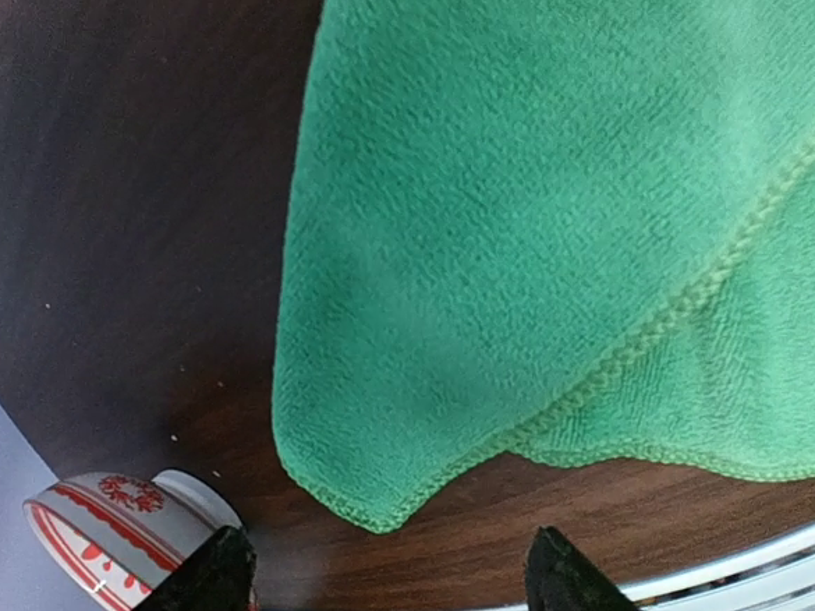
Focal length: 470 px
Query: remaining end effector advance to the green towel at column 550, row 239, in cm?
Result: 1.5 centimeters
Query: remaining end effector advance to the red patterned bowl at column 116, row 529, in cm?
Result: 1.8 centimeters
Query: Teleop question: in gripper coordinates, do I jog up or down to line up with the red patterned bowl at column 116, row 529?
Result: down
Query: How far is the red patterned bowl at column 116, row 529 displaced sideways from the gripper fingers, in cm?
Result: left 8.5 centimeters
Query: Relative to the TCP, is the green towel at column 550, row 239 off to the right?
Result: yes
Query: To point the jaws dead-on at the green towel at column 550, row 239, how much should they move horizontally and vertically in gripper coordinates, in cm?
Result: right 2.9 centimeters and up 6.6 centimeters
